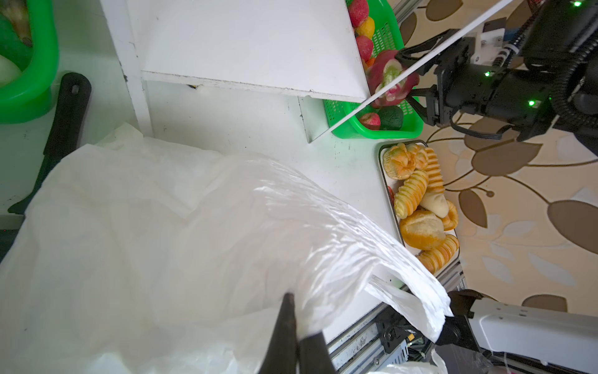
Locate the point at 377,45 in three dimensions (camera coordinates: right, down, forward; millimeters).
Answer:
(218, -366, 575)

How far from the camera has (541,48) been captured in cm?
21.3

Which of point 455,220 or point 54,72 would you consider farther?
point 455,220

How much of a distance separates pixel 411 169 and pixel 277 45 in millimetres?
445

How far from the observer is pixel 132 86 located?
6.78 inches

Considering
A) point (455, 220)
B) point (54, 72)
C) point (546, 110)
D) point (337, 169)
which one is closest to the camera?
point (54, 72)

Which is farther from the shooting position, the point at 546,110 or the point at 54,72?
the point at 546,110

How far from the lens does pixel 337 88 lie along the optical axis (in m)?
0.279

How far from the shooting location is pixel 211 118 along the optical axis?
0.350 meters

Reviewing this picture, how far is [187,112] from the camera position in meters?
0.333

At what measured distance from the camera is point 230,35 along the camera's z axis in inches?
8.32

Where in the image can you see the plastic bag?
[162,227]

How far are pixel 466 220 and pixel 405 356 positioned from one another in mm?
410

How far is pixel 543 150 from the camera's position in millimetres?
486

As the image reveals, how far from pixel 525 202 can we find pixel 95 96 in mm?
890

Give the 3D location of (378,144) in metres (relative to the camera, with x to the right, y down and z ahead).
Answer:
(0.217, -0.107, 0.566)

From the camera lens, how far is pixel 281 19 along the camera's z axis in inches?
9.86

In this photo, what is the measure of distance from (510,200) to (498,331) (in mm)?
399
